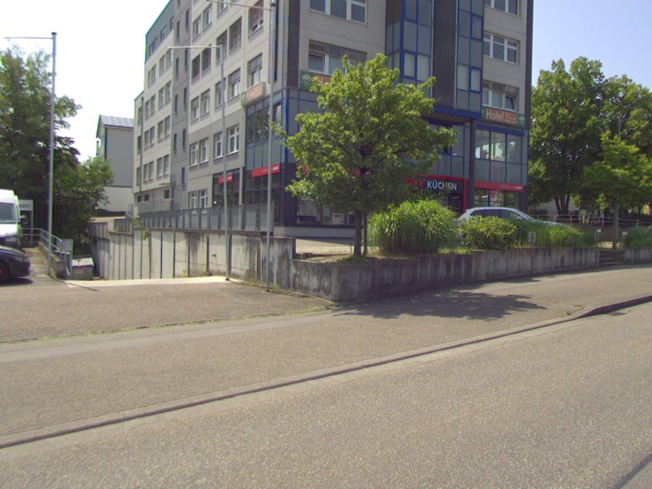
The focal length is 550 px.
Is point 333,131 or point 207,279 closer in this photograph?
point 333,131

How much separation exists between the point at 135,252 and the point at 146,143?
97.4ft

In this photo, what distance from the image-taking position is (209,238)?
19535mm

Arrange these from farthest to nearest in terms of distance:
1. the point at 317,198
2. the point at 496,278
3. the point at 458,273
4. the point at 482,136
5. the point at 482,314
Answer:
the point at 482,136 → the point at 496,278 → the point at 458,273 → the point at 317,198 → the point at 482,314

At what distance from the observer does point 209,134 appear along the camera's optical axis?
38.1 metres

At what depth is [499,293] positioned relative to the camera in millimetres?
12198

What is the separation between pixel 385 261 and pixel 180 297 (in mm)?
4708

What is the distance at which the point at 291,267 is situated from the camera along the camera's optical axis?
13749 mm

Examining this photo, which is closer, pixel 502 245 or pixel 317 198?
pixel 317 198

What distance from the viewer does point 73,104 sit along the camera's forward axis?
4917cm

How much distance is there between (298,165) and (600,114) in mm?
58896

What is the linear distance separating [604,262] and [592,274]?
5302 mm

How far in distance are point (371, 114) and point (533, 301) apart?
4907 millimetres

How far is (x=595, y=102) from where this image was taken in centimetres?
6153

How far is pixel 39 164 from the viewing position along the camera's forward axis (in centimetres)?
4663

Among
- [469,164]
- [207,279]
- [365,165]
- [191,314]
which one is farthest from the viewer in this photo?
[469,164]

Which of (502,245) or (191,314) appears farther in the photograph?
(502,245)

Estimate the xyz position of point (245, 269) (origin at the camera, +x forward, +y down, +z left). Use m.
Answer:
(16.49, 0.72, 2.42)

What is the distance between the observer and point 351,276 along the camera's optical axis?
12.0 meters

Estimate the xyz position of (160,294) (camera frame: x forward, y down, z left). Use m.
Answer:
(12.79, 1.12, 3.83)

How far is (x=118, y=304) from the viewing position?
1128 centimetres

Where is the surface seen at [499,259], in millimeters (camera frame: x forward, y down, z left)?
(15840, 410, -5049)

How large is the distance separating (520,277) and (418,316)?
24.5ft
